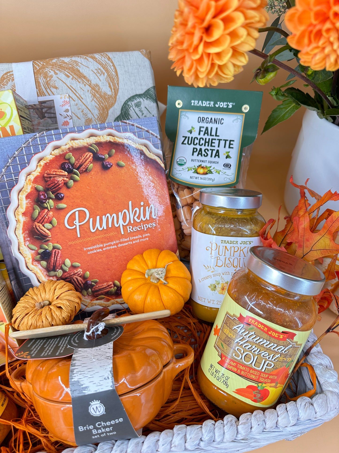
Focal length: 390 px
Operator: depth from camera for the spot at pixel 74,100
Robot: That's 49.5 cm.
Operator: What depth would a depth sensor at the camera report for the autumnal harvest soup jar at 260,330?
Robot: It's 33.2 cm away.
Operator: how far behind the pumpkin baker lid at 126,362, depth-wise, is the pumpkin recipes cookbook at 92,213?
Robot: About 12.7 cm further away.
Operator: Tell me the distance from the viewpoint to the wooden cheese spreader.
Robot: It's about 36.8 cm away.
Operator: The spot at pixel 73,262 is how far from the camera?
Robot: About 45.2 cm.
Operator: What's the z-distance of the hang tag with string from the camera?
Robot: 31.0 cm or so.
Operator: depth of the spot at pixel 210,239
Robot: It's about 42.4 cm away.
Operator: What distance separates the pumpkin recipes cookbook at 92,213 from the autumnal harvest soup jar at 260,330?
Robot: Approximately 23.1 cm.
